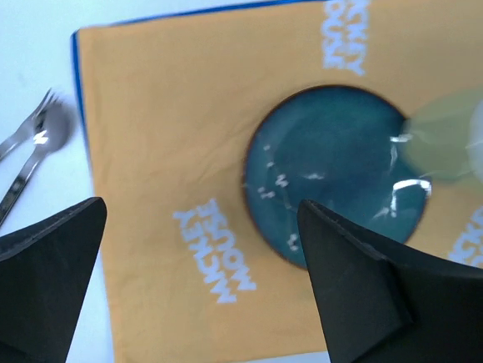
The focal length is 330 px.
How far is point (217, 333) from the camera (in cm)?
38.3
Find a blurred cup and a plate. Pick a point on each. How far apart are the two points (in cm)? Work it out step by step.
Blurred cup: pixel (450, 133), depth: about 38.8 cm
Plate: pixel (337, 174), depth: about 38.0 cm
Difference across the image: about 14.9 cm
Depth difference = 38.8 - 38.0 = 0.8 cm
Total distance = sqrt(difference across the image^2 + depth difference^2) = sqrt(14.9^2 + 0.8^2) = 14.9 cm
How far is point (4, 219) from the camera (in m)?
0.377
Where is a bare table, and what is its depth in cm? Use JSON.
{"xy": [8, 37], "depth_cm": 38.0}
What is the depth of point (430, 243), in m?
0.389
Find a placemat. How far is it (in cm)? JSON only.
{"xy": [166, 129], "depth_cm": 38.1}
